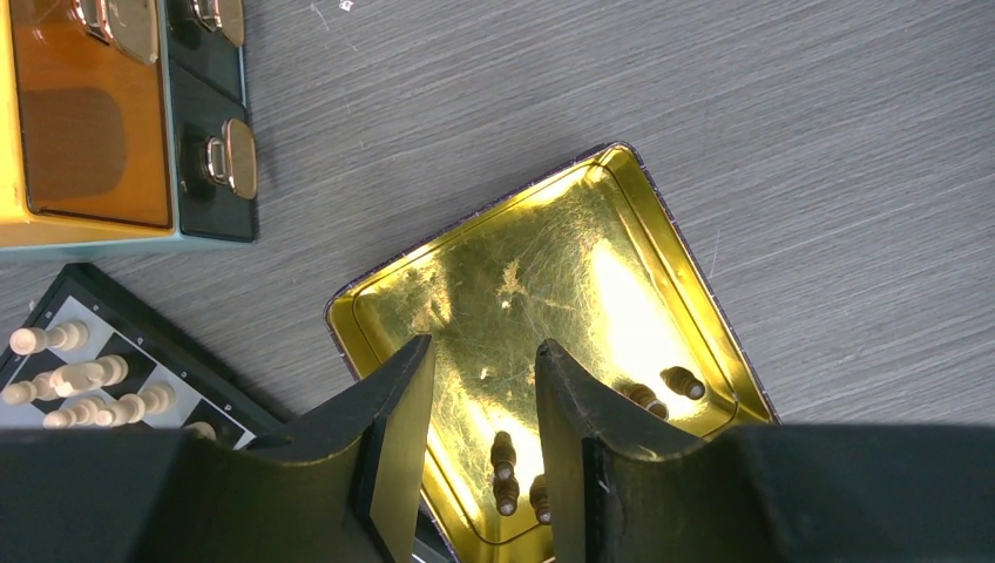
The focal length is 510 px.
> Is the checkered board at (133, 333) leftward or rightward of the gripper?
Left.
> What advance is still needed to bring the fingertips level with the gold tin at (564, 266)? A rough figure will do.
11 centimetres.
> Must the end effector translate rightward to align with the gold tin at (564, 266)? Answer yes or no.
Yes.
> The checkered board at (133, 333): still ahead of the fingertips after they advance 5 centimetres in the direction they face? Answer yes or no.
Yes.
